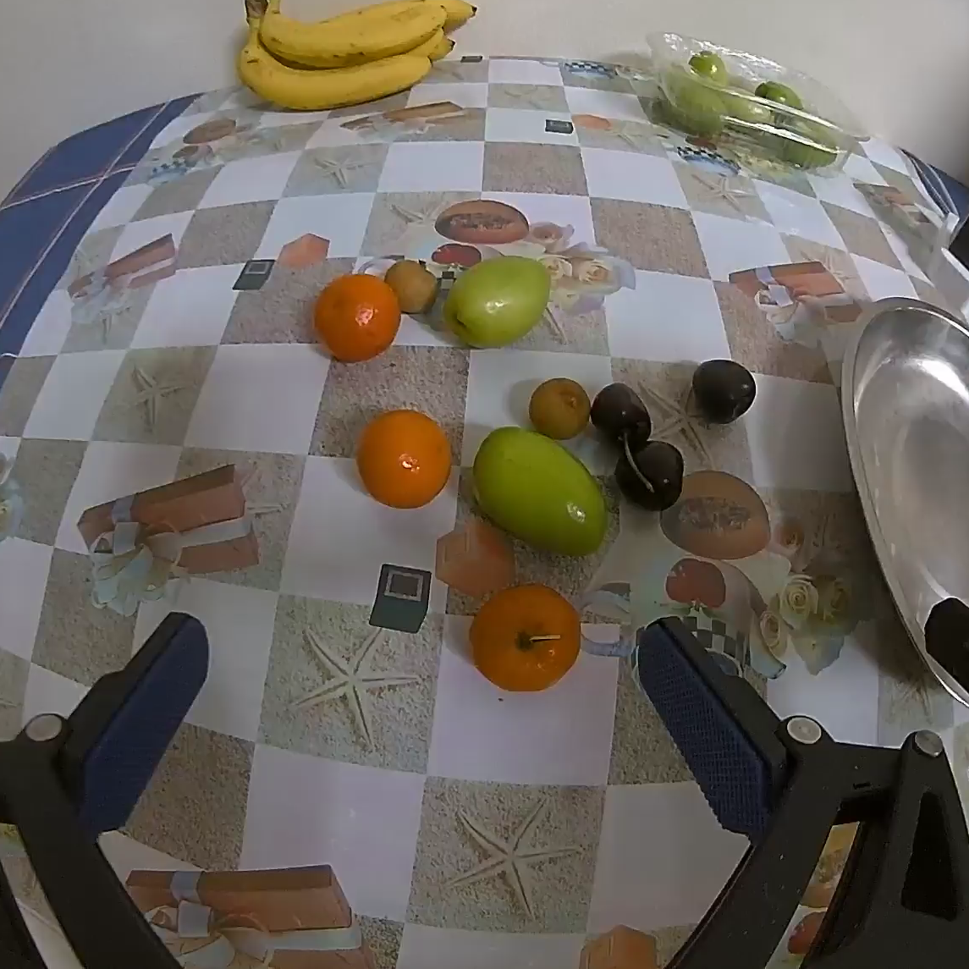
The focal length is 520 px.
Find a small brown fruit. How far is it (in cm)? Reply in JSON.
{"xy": [558, 409], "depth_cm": 20.0}
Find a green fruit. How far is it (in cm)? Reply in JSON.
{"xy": [534, 489], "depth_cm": 17.5}
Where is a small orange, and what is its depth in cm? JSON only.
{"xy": [355, 310], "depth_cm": 21.8}
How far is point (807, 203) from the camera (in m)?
0.271
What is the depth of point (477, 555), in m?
0.198
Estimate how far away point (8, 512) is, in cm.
23.3
